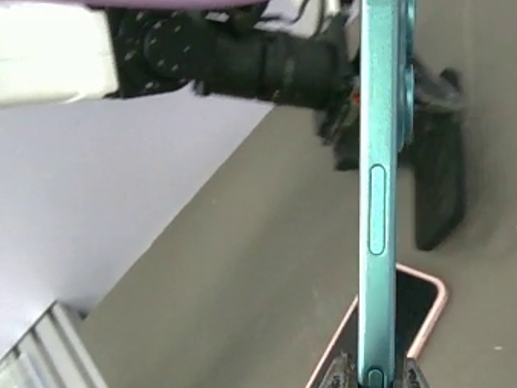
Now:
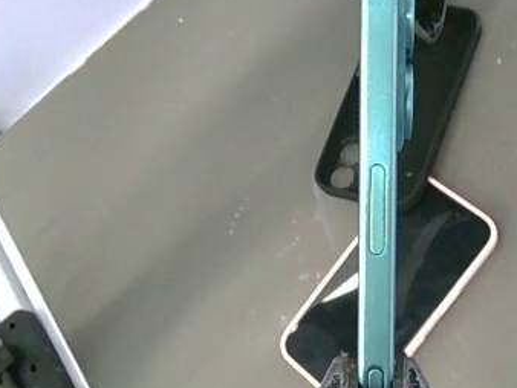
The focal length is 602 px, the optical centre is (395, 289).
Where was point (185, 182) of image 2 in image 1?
[223, 310]
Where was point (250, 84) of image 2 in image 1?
[263, 233]
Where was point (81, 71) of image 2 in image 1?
[148, 252]
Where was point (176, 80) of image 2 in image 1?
[213, 242]
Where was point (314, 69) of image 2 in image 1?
[306, 213]
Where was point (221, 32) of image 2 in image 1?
[241, 205]
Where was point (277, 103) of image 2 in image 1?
[283, 241]
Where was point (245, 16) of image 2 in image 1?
[256, 190]
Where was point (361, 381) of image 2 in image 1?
on the gripper
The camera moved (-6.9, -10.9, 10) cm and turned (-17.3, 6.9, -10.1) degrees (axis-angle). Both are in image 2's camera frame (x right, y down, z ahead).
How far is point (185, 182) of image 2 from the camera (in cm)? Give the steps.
Same point in image 1: (223, 310)
Lens distortion: small
Corrected for the turn = (223, 310) rotated by (17.3, -6.9, 10.1) degrees = (147, 81)
Parallax in y = 81 − 182 = -101 px
Pixels from centre = 81 − 289 = -208 px
Depth = (focal length × move down − pixels from centre × move ahead) / parallax = (602 × (-10.9) − (-208) × 10) / (-101) = (-6561.8 − (-2080)) / (-101) = -4481.8 / (-101) = 44.4 cm
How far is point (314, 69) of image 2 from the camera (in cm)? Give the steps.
Same point in image 1: (306, 213)
Lens distortion: small
Corrected for the turn = (306, 213) rotated by (17.3, -6.9, 10.1) degrees = (252, -13)
Parallax in y = -13 − 69 = -82 px
Pixels from centre = -13 − 289 = -302 px
Depth = (focal length × move down − pixels from centre × move ahead) / parallax = (602 × (-10.9) − (-302) × 10) / (-82) = (-6561.8 − (-3020)) / (-82) = -3541.8 / (-82) = 43.2 cm
